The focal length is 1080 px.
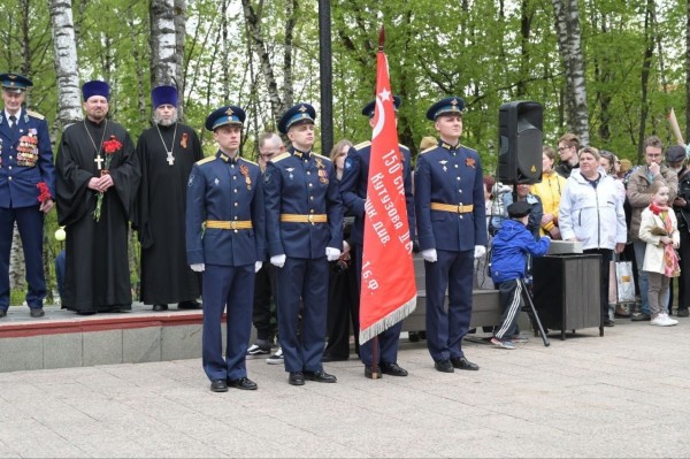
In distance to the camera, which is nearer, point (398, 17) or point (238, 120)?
point (238, 120)

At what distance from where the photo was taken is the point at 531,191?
1362 cm

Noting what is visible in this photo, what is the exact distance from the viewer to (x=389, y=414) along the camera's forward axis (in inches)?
299

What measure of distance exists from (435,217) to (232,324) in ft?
6.86

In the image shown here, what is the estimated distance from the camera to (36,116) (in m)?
10.5

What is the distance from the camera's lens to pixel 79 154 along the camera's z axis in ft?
34.4

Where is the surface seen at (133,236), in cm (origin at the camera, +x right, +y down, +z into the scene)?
(-611, 20, 3128)

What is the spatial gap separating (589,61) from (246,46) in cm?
1328

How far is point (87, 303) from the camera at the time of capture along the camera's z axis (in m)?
10.4

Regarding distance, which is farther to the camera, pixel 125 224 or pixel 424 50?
pixel 424 50

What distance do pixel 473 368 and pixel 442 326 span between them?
0.47 metres

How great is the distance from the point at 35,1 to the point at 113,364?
2029 centimetres

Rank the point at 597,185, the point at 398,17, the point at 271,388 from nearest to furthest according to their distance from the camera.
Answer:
the point at 271,388 → the point at 597,185 → the point at 398,17

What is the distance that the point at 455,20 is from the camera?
26281 mm

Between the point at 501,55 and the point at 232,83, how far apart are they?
13720 mm

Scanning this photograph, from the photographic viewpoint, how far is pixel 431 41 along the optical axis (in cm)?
2634

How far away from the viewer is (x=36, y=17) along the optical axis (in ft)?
93.3

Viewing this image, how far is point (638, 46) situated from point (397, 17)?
774 centimetres

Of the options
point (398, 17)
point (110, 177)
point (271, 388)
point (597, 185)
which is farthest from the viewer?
point (398, 17)

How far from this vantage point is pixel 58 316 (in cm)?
1029

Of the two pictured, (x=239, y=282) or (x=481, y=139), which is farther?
(x=481, y=139)

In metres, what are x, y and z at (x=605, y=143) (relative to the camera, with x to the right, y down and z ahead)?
(8.14, -2.70, 33.78)

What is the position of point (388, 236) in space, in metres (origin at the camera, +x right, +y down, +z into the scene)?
(0.37, 0.06, 9.31)
